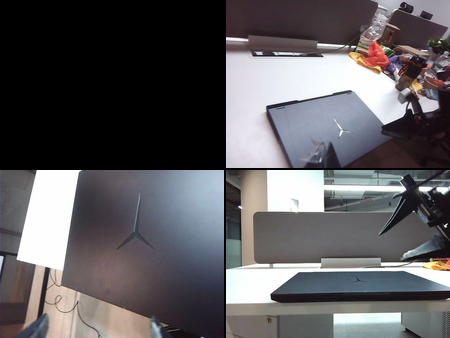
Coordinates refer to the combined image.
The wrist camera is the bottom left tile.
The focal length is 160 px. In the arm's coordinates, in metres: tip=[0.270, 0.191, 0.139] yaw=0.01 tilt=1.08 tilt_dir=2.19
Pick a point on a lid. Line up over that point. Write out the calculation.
Lid: at (168, 240)
Spot straight below the gripper: (175, 309)
Offset right in the picture ≈ -0.001 m
Offset up in the picture ≈ 0.071 m
Picture right, in the arm's axes = (cos(yaw), sin(yaw)) = (cos(0.01), sin(0.01)) = (1.000, 0.010)
Picture up, in the arm's axes = (-sin(yaw), cos(yaw)) = (-0.010, 1.000)
Move = offset right × picture right + offset up × picture up = -0.001 × (1.000, 0.010) + 0.071 × (-0.010, 1.000) = (-0.002, 0.071) m
New position = tip + move = (0.270, 0.191) + (-0.002, 0.071) = (0.268, 0.262) m
Length of the move = √((-0.002)² + 0.071²) = 0.071 m
Lined up before moving (within 0.02 m)? 0.071 ≥ 0.02, so no
